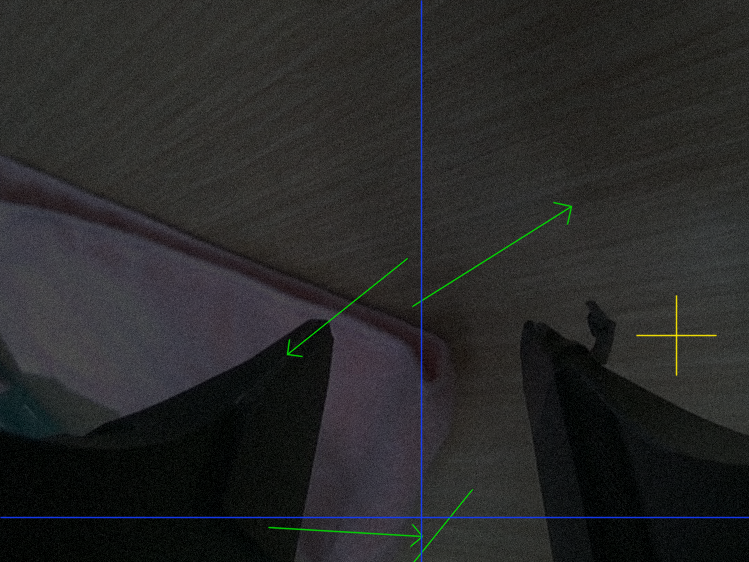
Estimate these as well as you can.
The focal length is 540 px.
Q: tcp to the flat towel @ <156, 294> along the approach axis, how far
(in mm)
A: Roughly 112 millimeters.
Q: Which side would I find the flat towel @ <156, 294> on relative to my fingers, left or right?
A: Left.
